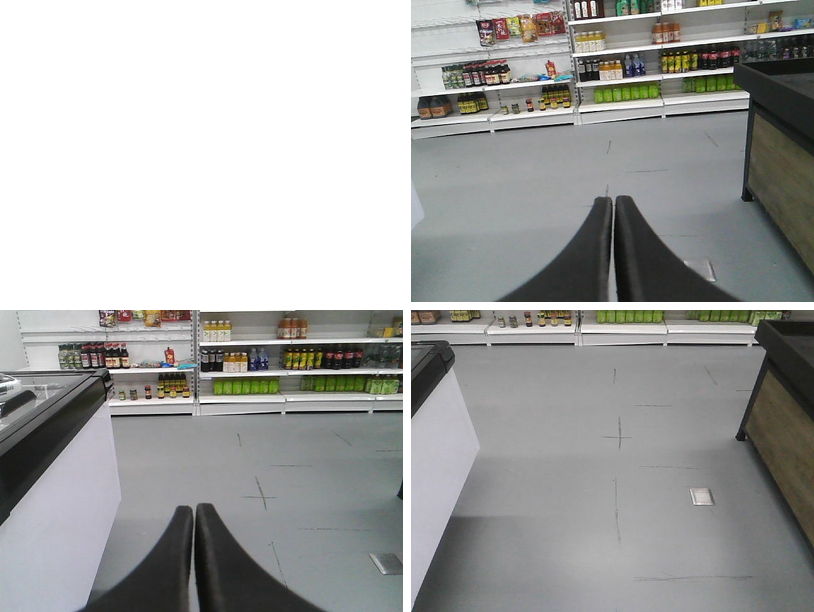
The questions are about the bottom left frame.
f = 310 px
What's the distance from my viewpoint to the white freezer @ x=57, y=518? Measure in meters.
Approximately 0.638m.

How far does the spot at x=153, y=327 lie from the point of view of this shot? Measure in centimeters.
Approximately 325.6cm.

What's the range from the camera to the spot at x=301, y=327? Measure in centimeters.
Approximately 313.5cm.

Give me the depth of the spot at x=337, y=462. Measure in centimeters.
Approximately 222.2cm.

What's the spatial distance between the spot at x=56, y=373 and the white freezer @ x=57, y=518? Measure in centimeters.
Approximately 56.9cm.

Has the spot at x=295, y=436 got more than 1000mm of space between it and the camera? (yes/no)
Yes.

